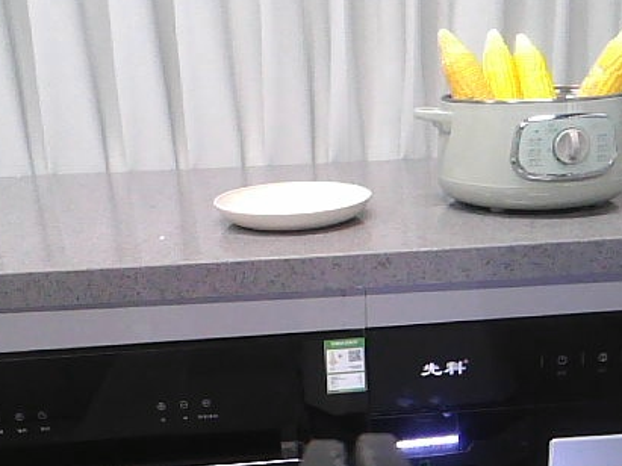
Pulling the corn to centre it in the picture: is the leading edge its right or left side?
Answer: left
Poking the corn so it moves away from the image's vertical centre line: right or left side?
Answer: left
